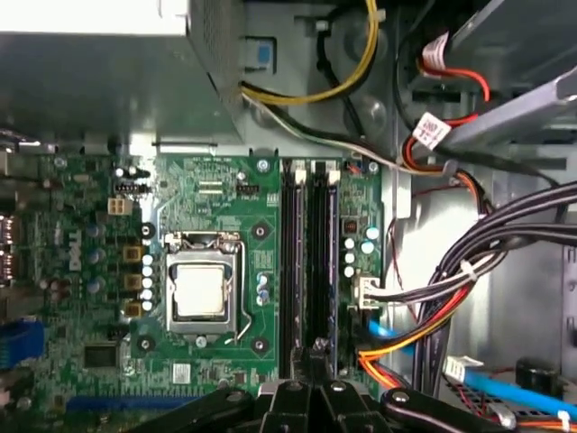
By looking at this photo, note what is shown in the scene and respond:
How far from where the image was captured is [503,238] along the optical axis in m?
0.180

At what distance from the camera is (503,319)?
0.262 metres

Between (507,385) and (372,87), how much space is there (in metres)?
0.204

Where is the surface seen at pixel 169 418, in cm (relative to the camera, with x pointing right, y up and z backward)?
(-2.9, -4.8, -8.6)

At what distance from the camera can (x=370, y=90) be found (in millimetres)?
248

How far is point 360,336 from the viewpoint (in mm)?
209

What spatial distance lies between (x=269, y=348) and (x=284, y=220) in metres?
0.086

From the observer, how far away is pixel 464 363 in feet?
0.667

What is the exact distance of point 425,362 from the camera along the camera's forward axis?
7.51 inches

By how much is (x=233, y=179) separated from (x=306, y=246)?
0.213 feet

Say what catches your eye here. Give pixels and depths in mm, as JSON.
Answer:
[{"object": "green motherboard", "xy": [226, 189], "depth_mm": 236}, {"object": "processor socket", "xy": [200, 292], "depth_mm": 231}]

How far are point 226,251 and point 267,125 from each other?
0.090m

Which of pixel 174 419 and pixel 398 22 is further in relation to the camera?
pixel 398 22

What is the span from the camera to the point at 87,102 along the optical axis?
0.152 meters

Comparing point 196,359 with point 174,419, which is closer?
point 174,419

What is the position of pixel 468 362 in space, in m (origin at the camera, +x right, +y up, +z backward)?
(0.103, -0.080, -0.202)

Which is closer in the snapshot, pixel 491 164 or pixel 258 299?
pixel 491 164

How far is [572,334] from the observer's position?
0.259m
